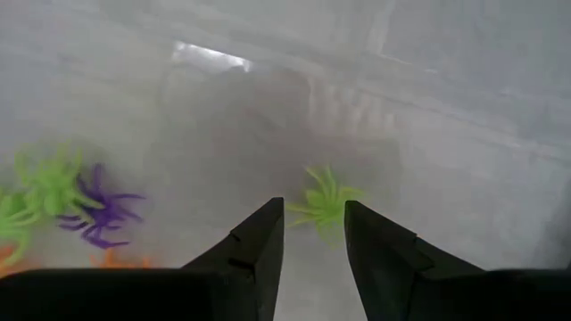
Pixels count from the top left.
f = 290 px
If you rotated the image a full 360 degrees, which side of the purple spider at (101, 212) would the light green spider at (323, 201) be on, left or right? Format: JSON
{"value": "right"}

From the camera's viewpoint, on which side of the light green spider at (323, 201) is the purple spider at (101, 212) not located: right or left? Format: JSON
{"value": "right"}

